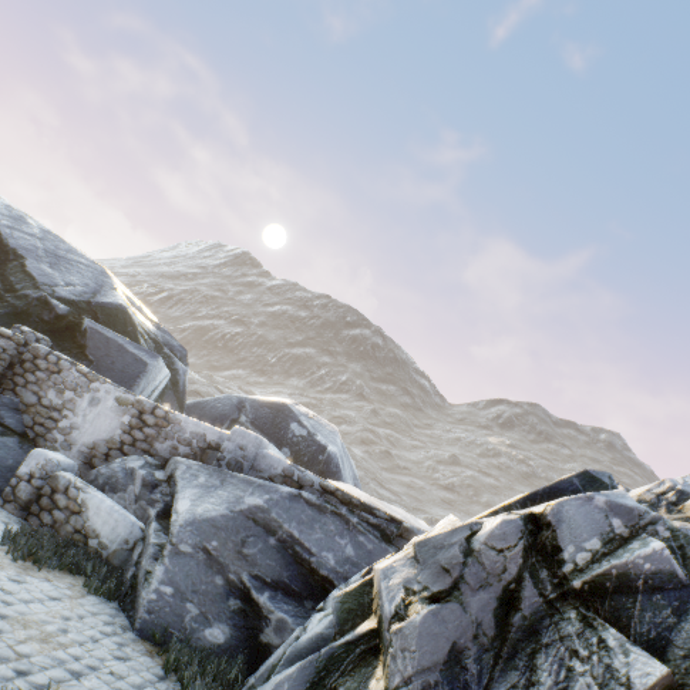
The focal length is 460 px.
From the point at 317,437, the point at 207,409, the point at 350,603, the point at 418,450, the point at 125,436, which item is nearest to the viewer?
the point at 350,603

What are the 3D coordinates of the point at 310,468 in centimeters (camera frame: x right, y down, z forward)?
(-133, 498, 1806)

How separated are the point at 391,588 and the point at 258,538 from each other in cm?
329

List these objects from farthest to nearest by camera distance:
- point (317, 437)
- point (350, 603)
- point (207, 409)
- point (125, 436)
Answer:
point (207, 409), point (317, 437), point (125, 436), point (350, 603)

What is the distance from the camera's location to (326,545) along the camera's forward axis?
7.69 m

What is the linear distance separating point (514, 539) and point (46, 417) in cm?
1019

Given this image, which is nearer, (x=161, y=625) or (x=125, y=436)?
(x=161, y=625)

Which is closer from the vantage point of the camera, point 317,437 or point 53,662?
point 53,662

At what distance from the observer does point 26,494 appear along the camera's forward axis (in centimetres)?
880

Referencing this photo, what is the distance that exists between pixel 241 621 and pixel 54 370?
293 inches

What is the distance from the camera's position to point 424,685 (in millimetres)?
3932

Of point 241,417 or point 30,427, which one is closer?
point 30,427

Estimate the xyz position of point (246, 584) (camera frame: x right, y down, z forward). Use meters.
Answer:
(-1.51, 3.73, 7.03)

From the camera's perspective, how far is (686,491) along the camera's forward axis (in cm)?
543

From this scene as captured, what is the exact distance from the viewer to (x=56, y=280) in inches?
586

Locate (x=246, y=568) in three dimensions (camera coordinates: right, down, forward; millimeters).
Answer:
(-1543, 3560, 7182)

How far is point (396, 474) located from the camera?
170ft

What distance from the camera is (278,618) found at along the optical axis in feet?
21.9

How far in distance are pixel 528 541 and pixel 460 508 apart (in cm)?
4762

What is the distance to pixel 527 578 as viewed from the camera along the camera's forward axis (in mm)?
4454

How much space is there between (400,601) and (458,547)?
828 millimetres

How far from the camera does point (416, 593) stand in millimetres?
4655

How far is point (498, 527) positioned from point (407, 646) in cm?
151
